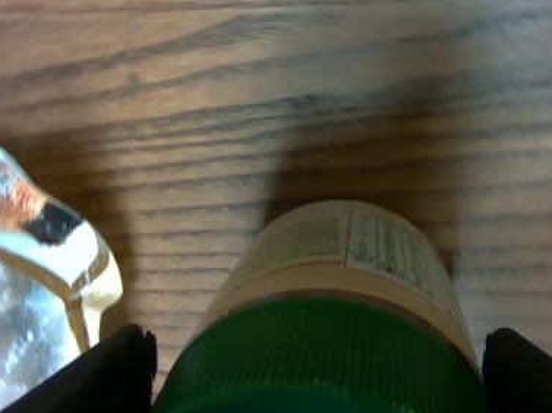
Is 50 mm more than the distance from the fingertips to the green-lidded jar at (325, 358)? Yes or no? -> Yes.
